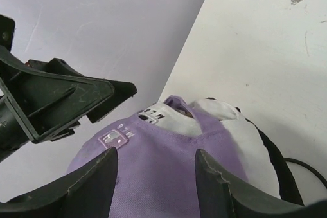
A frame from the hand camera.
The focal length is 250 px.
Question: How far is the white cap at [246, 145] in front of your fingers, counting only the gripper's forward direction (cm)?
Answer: 2.4

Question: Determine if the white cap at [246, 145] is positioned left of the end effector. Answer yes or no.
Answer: no

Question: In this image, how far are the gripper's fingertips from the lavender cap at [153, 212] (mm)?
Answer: 39

